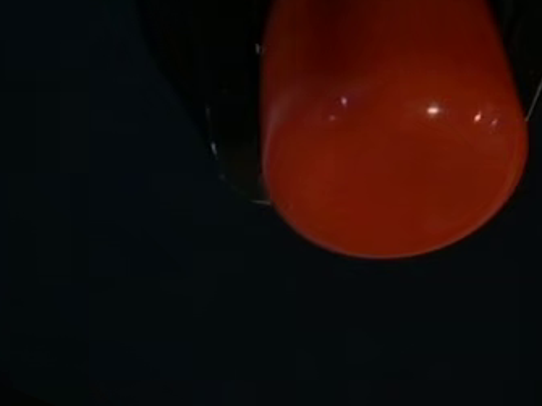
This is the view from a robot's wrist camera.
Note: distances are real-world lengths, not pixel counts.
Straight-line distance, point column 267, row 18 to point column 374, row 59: 1.7 centimeters.
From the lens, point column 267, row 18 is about 7.3 centimeters away.
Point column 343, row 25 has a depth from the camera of 6.5 centimeters.
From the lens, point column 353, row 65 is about 6.2 centimeters away.
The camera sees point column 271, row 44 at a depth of 7.1 centimeters.
